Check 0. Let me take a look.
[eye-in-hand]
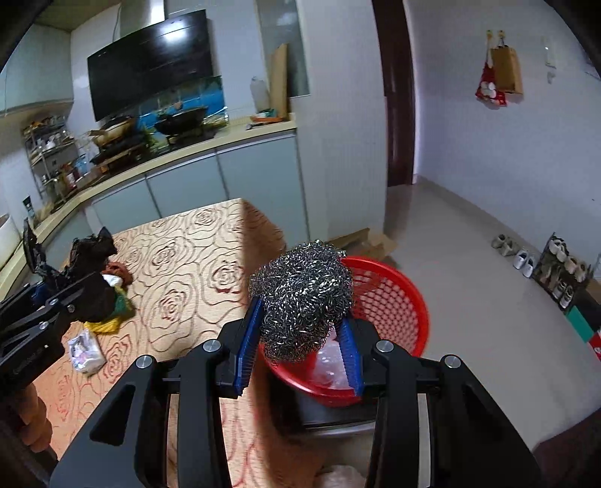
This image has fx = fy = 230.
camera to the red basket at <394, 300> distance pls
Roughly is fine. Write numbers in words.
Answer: thirty centimetres
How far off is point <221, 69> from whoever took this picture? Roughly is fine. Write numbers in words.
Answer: one hundred eleven centimetres
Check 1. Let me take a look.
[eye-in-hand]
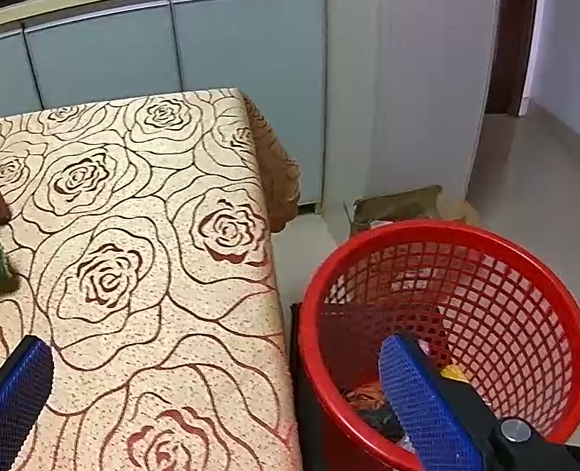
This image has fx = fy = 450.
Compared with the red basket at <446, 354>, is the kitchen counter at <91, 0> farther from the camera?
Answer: yes
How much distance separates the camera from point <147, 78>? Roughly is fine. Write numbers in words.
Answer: one hundred centimetres
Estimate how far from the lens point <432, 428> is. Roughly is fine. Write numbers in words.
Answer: nine centimetres
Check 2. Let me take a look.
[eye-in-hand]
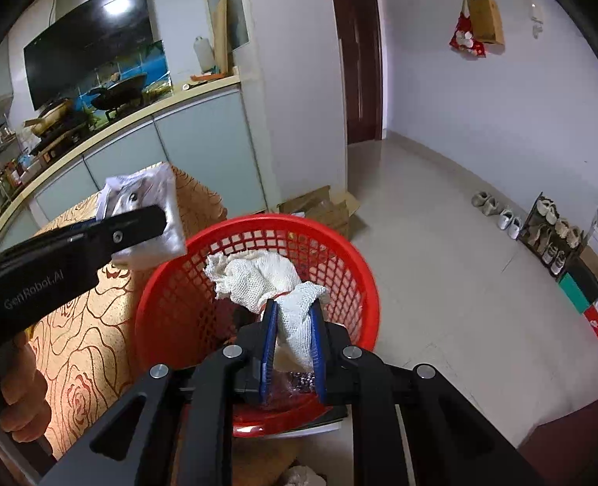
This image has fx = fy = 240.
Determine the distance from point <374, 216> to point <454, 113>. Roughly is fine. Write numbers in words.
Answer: one hundred seven centimetres
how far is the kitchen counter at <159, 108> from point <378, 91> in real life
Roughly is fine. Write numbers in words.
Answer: one hundred seventy-eight centimetres
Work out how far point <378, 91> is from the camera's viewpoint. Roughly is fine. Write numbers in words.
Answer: one hundred seventy-one centimetres
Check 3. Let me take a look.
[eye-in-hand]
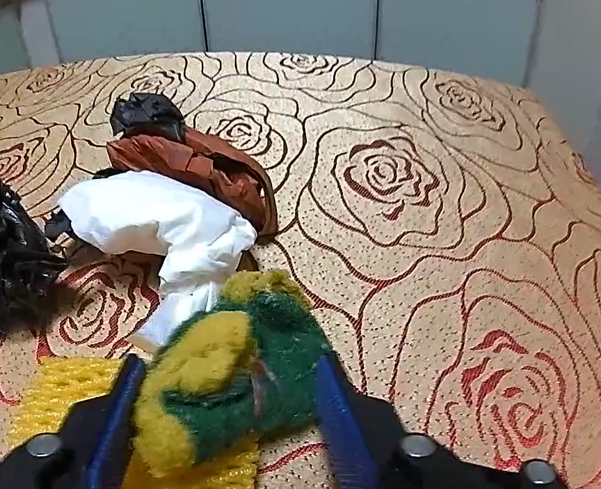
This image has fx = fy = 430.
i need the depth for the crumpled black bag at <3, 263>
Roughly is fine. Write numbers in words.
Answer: thirteen centimetres
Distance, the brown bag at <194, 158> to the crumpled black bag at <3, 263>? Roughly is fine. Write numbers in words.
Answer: nine centimetres
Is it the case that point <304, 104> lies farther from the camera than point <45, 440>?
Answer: yes
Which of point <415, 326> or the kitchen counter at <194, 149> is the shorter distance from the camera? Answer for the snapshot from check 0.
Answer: point <415, 326>
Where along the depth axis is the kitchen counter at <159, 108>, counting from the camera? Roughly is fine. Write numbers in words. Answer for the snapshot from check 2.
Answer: seventy-three centimetres
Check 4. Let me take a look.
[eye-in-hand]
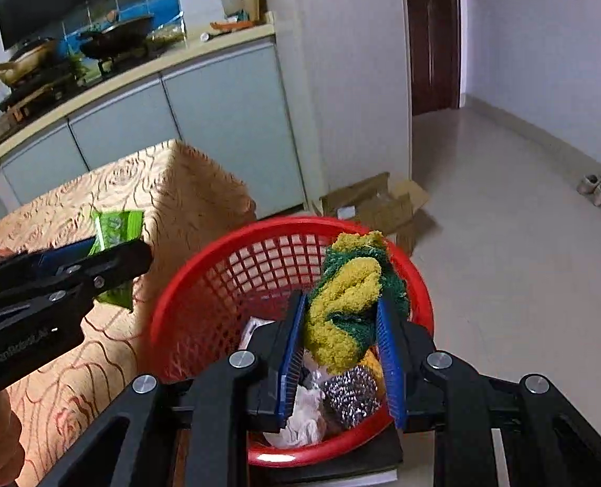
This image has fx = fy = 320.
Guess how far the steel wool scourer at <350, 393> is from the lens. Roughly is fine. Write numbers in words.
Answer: twenty-five centimetres
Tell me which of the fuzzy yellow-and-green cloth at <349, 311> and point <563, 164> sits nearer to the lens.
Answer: the fuzzy yellow-and-green cloth at <349, 311>
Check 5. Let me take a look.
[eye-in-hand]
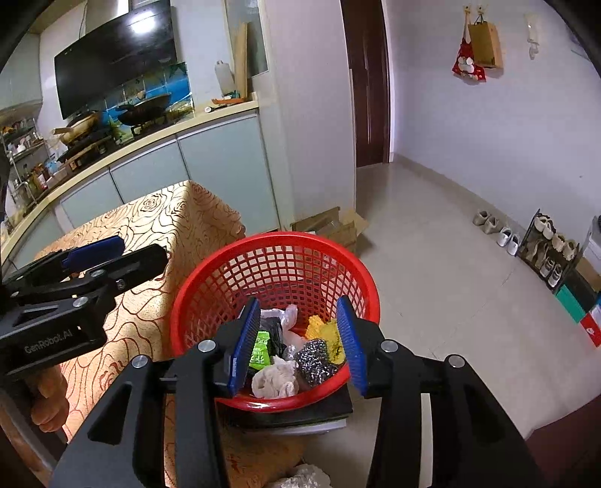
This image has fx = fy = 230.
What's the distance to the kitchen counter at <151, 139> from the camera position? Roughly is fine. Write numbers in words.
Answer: seventy-seven centimetres
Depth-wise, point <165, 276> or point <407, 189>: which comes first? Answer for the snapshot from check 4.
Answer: point <165, 276>
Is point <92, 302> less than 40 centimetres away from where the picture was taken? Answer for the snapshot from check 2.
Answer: yes
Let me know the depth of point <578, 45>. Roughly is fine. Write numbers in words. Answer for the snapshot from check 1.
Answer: one hundred sixty-three centimetres
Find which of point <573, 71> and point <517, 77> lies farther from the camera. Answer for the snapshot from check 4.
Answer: point <517, 77>
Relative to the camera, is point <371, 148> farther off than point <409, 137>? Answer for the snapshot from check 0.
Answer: no
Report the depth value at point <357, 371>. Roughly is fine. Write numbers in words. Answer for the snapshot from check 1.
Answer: forty centimetres
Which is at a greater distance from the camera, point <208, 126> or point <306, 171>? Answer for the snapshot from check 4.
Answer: point <306, 171>
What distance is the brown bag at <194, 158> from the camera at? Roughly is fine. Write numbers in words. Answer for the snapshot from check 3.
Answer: seventeen centimetres
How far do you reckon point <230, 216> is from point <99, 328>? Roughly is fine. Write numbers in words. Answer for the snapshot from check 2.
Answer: one hundred ten centimetres
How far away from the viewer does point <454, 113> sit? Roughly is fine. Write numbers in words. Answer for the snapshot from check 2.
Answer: one hundred twenty-seven centimetres
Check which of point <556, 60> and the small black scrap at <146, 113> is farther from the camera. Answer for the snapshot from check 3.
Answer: point <556, 60>
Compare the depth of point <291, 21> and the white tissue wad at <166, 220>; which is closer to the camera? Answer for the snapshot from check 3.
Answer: the white tissue wad at <166, 220>
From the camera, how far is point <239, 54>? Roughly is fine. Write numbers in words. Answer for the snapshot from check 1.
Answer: one hundred three centimetres
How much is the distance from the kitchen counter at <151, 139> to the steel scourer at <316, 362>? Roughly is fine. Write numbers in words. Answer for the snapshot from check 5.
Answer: one hundred four centimetres
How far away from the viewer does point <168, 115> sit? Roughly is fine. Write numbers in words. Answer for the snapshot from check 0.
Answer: eighty-two centimetres
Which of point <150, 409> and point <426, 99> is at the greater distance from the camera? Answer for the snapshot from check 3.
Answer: point <426, 99>
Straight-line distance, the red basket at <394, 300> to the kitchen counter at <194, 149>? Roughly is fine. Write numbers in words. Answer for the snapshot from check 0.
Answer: ninety-nine centimetres
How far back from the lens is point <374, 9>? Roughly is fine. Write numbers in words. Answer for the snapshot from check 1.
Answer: eighty centimetres
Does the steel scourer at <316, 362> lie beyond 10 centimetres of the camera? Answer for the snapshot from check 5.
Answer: yes
